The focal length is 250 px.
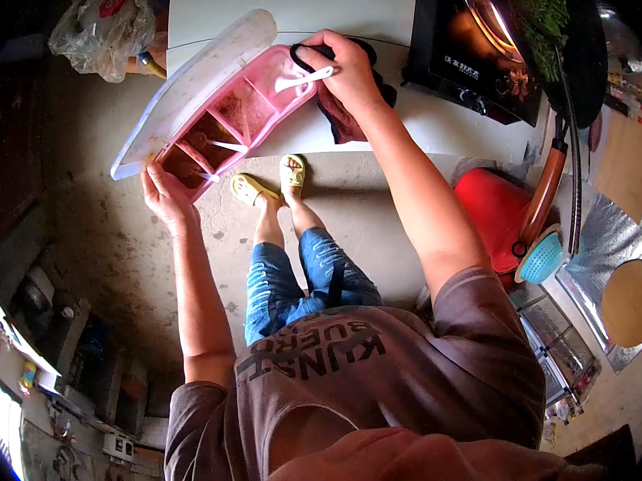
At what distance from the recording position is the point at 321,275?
0.677m

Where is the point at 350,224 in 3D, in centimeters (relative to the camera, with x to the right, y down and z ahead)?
(16.5, -9.1, 137.6)

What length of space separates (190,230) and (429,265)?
32.1cm

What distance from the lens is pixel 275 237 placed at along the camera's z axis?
0.890 metres

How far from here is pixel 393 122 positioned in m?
0.254

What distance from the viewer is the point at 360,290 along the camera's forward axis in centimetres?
60.0

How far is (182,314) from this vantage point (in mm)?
319

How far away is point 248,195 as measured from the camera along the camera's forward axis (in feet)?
3.439

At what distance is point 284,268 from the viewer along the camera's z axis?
75.4 cm

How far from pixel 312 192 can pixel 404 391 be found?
1.073 metres

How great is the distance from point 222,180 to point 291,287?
2.132 feet

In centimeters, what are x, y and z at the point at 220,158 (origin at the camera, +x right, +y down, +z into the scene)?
(-14.5, -12.0, 32.4)

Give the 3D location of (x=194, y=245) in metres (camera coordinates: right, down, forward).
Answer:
(-0.179, 0.006, 0.318)

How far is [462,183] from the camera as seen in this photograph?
50.65 inches

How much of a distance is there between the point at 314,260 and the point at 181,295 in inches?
17.46

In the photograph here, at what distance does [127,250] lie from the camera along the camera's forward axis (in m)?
1.085
